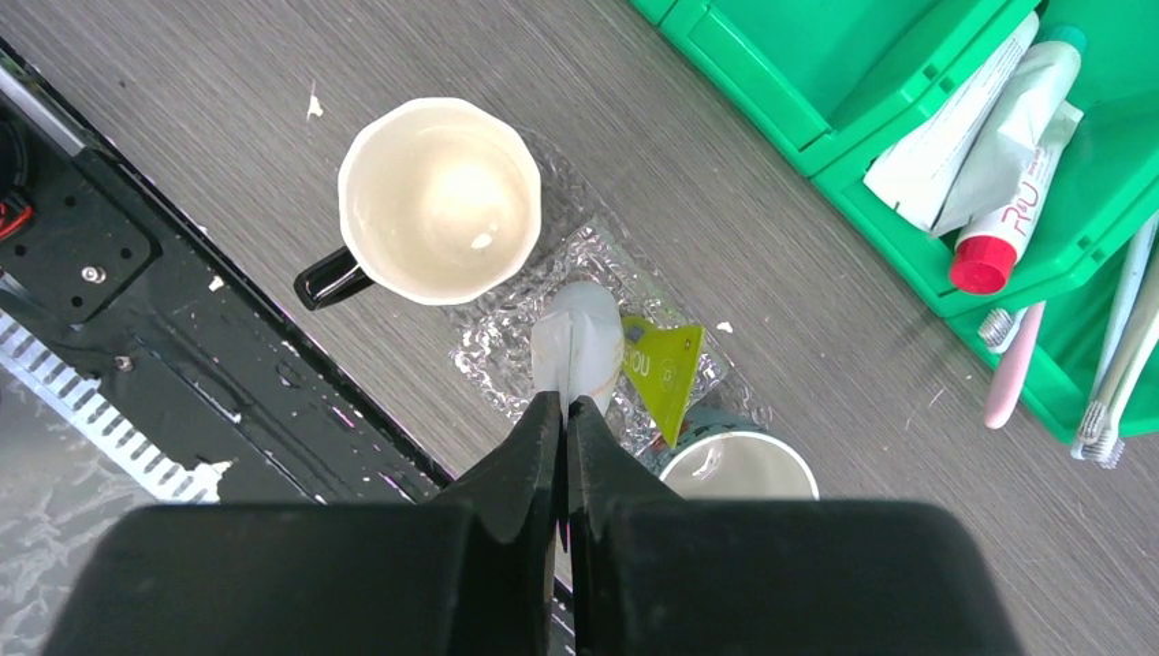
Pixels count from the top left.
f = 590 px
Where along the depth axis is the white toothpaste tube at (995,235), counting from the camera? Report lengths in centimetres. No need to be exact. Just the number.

31

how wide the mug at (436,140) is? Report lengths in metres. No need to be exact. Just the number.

0.08

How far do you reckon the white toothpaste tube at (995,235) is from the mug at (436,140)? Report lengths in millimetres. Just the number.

288

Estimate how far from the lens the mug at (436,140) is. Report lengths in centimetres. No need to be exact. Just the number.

24

